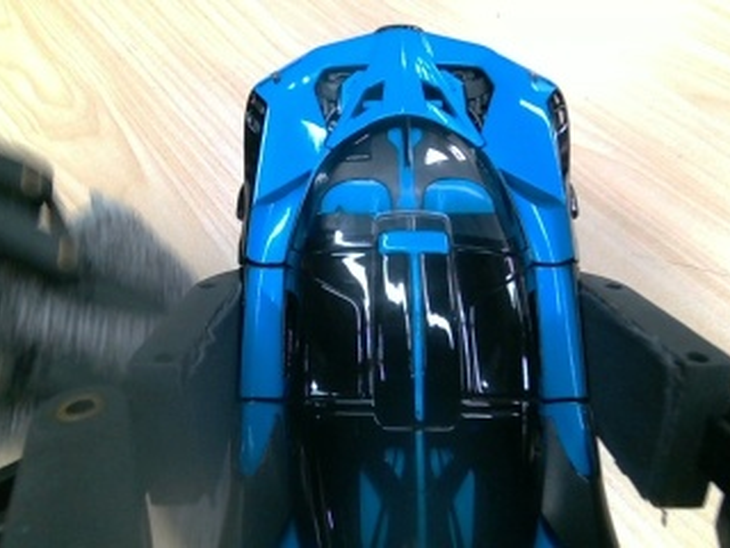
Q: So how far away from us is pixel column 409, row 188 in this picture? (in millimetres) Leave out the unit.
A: 84
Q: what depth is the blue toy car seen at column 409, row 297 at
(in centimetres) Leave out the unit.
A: 7.9
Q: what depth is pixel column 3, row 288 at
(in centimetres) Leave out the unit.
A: 12.8
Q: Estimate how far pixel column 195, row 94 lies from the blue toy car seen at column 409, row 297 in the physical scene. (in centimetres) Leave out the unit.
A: 23.9
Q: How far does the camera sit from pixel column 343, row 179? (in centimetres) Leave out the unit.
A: 8.6
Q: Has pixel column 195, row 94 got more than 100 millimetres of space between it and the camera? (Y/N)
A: Y.
